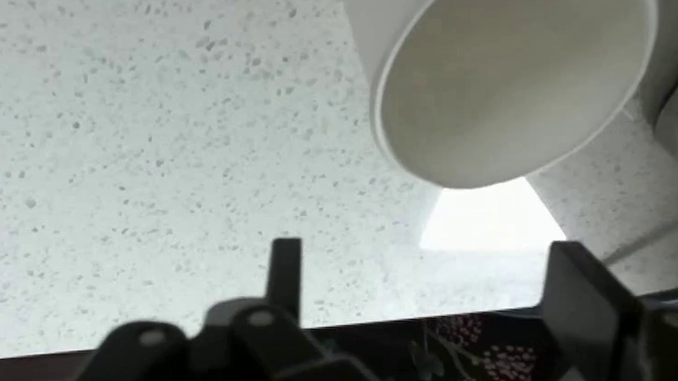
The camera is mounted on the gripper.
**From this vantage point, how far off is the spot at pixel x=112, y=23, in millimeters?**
I'd say 236 mm.

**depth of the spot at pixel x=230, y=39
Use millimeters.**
Approximately 253 mm.

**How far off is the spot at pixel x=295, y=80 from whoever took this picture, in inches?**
10.8 in, roughly.

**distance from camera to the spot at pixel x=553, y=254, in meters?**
I'd estimate 0.162 m.

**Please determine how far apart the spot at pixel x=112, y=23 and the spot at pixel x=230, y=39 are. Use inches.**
It's about 1.7 in.

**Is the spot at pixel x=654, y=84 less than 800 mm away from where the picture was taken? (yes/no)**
Yes

